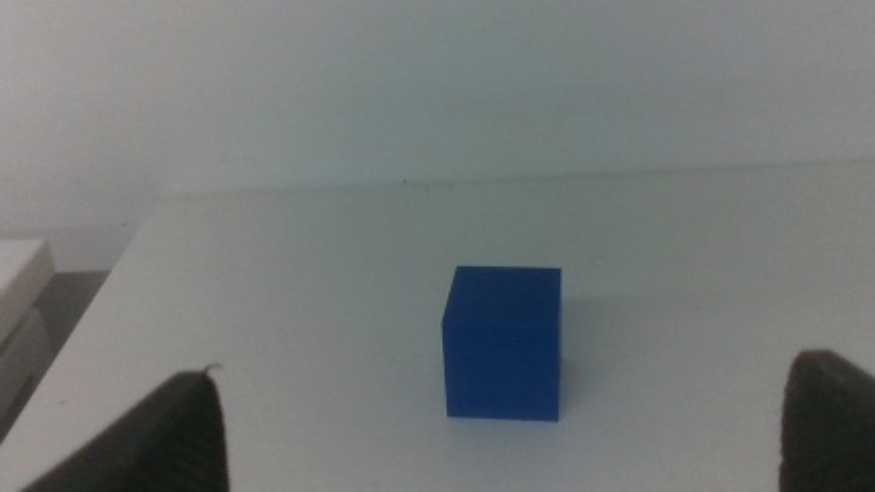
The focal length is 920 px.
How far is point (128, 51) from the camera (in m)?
0.596
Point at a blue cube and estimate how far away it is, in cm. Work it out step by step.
Pixel: (502, 303)
Endpoints: (501, 267), (501, 417)
Apparent span = 417 - 267 = 150 px
Real span ≈ 6.8 cm
Depth = focal length × real span / apparent span = 920 × 6.8 / 150 = 41.7 cm
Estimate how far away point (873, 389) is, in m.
0.103
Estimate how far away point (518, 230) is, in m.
0.573
